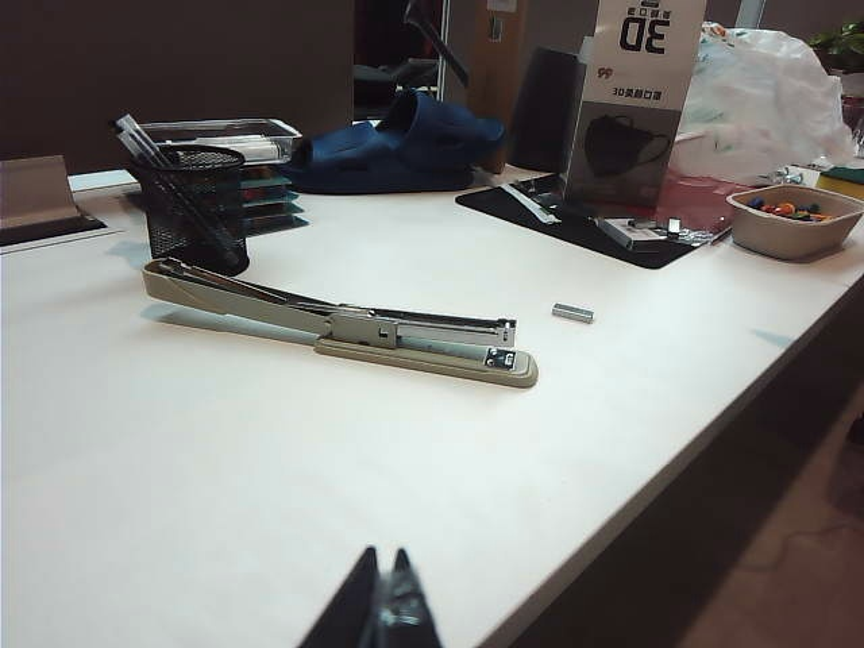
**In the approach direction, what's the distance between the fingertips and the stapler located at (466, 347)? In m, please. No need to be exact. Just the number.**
0.32

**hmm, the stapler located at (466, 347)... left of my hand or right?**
right

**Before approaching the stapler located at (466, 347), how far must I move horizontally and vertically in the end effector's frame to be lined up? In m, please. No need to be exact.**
right by 0.02 / down by 0.15

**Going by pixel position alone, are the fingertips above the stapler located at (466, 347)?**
no

